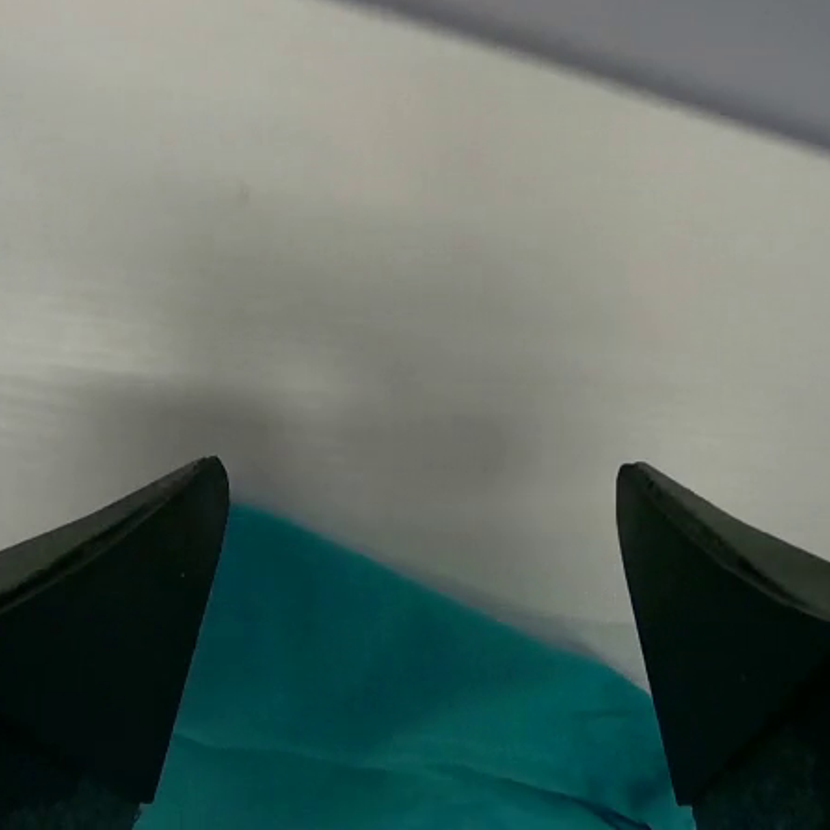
You're trying to reach the cloth @ x=354, y=700. Move left or right?
Left
Estimate the distance from the camera to the cloth @ x=354, y=700. Answer in inches.
7.7 in
